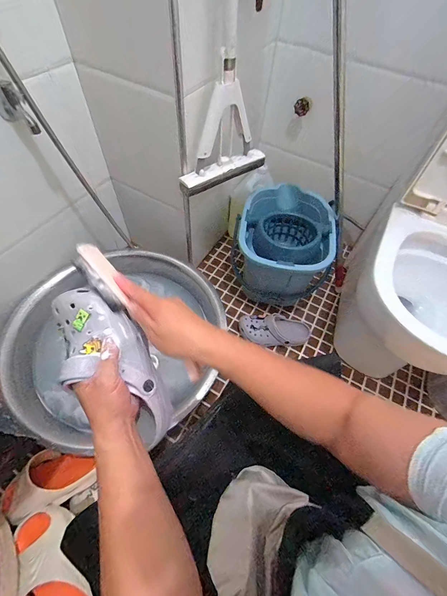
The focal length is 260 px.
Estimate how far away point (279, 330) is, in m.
0.869
